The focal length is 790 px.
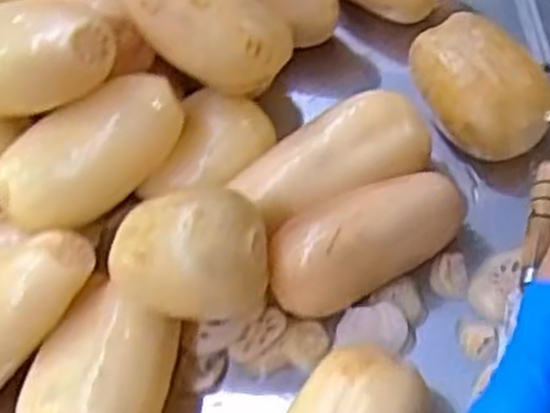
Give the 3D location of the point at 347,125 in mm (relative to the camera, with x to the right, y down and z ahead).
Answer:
(52, -57, 558)

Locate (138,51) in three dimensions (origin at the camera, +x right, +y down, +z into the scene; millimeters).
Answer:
(-96, -114, 605)

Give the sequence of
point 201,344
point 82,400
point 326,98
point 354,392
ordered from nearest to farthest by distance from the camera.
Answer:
1. point 354,392
2. point 82,400
3. point 201,344
4. point 326,98

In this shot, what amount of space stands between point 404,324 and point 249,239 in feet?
0.423

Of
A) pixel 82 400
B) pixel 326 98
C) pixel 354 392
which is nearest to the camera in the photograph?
pixel 354 392

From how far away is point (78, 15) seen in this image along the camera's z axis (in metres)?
0.533

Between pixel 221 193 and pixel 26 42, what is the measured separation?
0.145m

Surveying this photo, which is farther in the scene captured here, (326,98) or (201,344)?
(326,98)

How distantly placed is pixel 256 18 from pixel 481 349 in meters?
0.278

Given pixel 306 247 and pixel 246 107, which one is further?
pixel 246 107

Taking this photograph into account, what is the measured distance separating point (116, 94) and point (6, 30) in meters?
0.073

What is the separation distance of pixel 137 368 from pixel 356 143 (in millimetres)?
206

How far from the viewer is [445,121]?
1.895 feet

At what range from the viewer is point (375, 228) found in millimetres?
521

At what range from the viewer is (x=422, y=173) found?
1.825 ft

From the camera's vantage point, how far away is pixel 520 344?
1.269ft

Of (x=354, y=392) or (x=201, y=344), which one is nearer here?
(x=354, y=392)

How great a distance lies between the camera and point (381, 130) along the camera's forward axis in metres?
0.559

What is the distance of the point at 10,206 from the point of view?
0.575 meters

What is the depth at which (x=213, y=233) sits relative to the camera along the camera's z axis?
473 mm

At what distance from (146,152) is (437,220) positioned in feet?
0.668

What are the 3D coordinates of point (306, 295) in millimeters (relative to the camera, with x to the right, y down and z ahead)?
(23, 61, 546)

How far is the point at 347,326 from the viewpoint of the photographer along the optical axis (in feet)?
1.807
